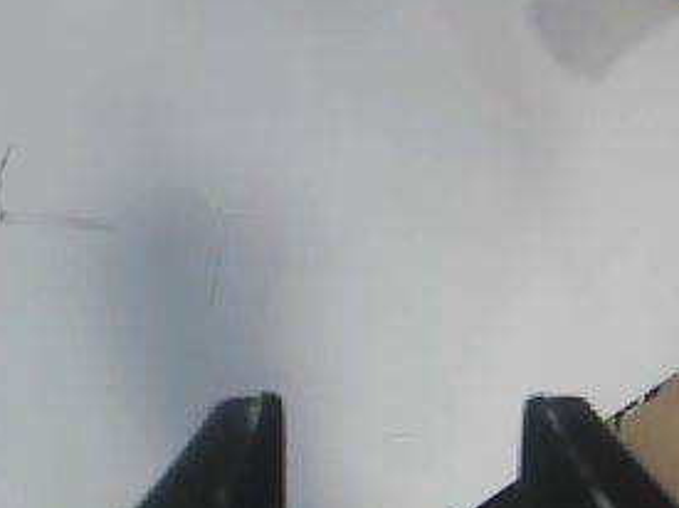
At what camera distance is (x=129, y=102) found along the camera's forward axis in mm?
349

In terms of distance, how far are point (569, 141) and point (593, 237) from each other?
0.03 meters

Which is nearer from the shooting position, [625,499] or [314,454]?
[625,499]

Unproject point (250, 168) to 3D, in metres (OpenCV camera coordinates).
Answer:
(-0.027, -0.026, 0.363)

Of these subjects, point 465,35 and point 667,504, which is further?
point 465,35

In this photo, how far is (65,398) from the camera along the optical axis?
35.1 centimetres

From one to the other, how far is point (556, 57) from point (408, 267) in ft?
0.28

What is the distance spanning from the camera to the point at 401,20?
1.228ft

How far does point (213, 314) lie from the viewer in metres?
0.36

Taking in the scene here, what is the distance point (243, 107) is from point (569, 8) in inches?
4.55

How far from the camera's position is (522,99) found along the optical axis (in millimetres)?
390

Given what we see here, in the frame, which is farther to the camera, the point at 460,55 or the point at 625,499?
the point at 460,55

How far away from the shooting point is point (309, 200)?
369 millimetres

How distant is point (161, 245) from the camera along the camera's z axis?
356 mm

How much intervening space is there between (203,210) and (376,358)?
72 millimetres

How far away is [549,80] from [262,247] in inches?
4.34

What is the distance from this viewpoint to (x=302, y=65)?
0.36 meters

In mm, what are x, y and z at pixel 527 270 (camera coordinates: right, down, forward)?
(61, 5, 395)

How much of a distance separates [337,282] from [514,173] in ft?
0.23

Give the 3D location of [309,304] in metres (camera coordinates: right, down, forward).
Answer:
(-0.009, 0.015, 0.372)

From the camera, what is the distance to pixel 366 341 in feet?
1.24
